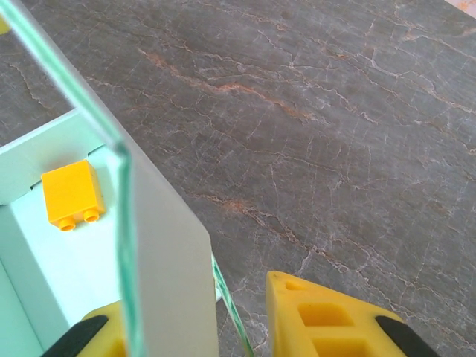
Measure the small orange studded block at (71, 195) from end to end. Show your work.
Real size ≈ 4.0 cm
Endpoints: (62, 167), (80, 220)
Size in the image = √((80 − 62)² + (220 − 167)²) = 56 px
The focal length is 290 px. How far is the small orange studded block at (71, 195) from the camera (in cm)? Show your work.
Depth = focal length × real size / size in the image = 290 × 4.0 / 56 = 20.7 cm
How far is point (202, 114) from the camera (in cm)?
24.8
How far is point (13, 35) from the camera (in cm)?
28.0
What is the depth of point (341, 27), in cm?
30.3
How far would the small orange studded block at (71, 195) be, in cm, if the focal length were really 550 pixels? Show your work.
Depth = focal length × real size / size in the image = 550 × 4.0 / 56 = 39.3 cm
